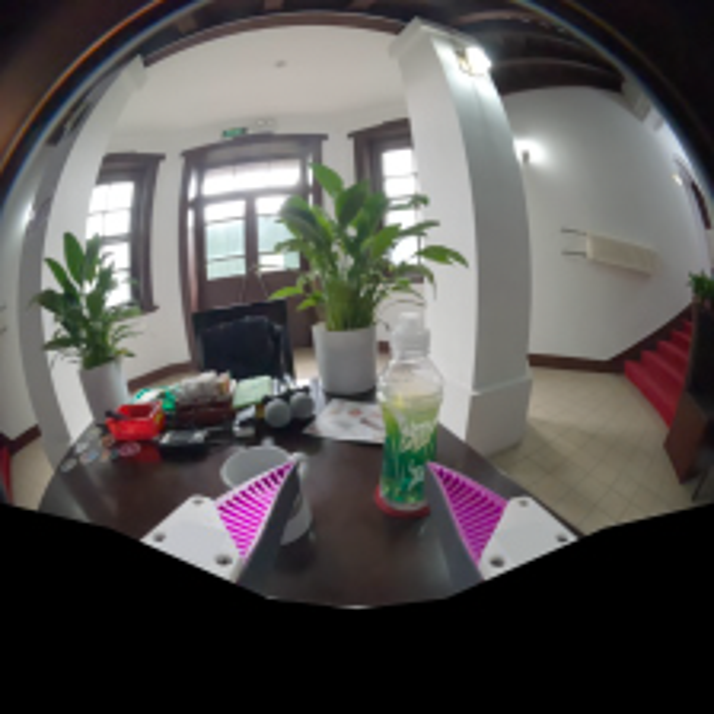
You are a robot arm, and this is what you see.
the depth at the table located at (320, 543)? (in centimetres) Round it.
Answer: Depth: 27 centimetres.
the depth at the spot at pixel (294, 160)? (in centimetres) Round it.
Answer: Depth: 312 centimetres.
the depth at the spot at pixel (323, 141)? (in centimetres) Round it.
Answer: Depth: 286 centimetres.
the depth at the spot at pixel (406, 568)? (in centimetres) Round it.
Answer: Depth: 22 centimetres.
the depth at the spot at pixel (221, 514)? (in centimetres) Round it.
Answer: Depth: 8 centimetres.
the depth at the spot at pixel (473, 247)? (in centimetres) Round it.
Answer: Depth: 106 centimetres.
